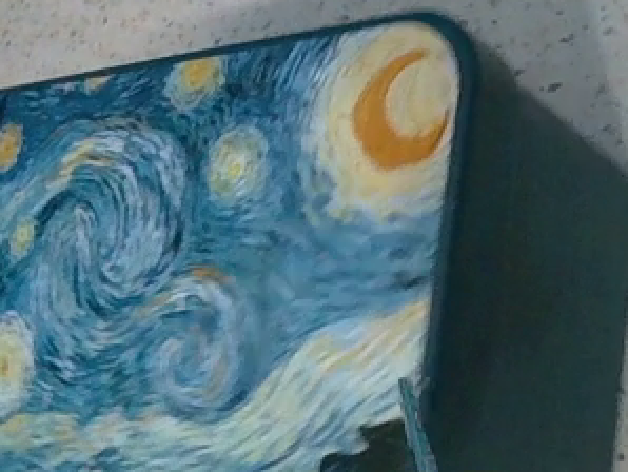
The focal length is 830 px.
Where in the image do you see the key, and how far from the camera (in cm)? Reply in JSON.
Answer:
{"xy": [420, 433], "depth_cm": 10.6}

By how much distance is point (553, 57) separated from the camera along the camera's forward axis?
0.201 metres

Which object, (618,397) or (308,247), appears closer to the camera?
(308,247)

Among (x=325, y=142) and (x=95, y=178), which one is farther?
(x=95, y=178)

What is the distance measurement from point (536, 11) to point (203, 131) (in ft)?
0.329

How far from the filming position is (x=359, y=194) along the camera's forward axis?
0.129 m

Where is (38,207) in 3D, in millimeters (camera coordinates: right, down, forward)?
(-60, -6, 192)

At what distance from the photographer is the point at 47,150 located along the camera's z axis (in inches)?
7.68

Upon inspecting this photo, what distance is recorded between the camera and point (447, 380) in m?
0.113

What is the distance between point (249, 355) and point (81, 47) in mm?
258

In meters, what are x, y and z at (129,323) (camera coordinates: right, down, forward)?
(-0.033, 0.016, 0.159)

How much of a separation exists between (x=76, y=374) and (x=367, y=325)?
71 millimetres

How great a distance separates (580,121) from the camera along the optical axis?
192 mm

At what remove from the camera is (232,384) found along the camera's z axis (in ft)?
0.451

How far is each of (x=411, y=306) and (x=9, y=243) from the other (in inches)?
4.51

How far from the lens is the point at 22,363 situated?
18.2 centimetres

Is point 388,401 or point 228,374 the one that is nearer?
point 388,401

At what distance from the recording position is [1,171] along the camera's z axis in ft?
0.682
